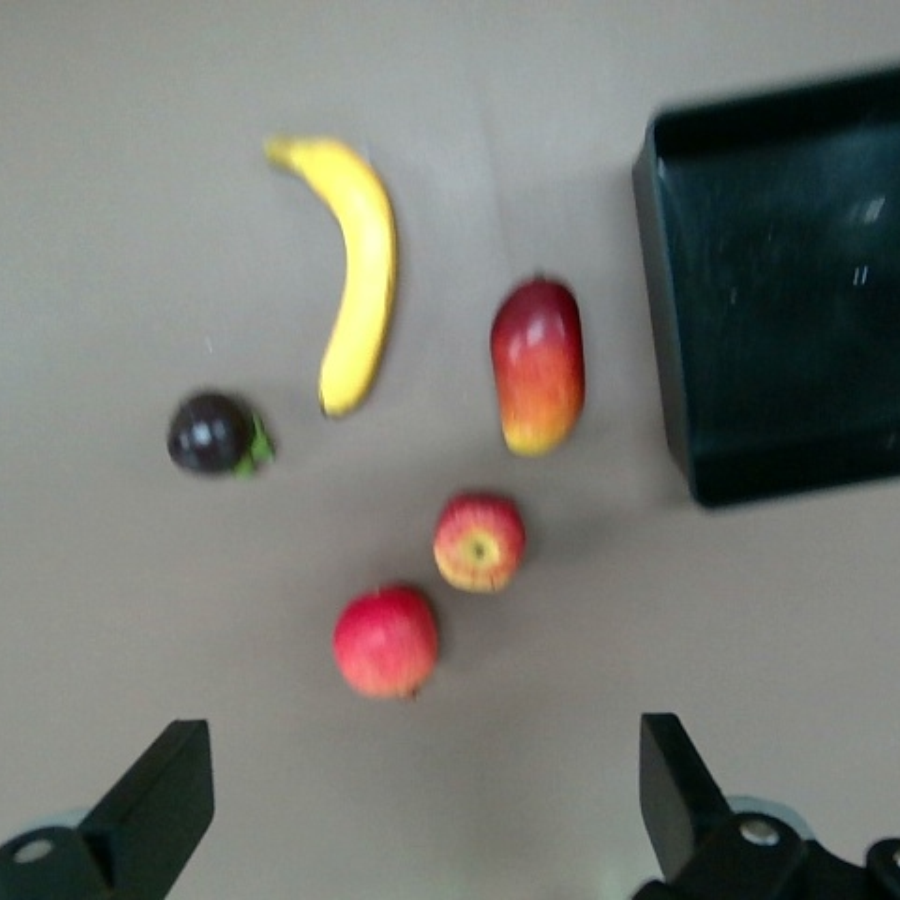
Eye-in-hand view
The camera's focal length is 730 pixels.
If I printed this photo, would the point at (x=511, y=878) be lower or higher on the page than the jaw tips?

lower

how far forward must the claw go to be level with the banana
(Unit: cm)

34.0 centimeters

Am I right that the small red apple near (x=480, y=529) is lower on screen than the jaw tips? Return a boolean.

false

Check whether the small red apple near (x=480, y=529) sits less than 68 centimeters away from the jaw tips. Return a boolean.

true

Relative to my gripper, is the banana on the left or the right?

left

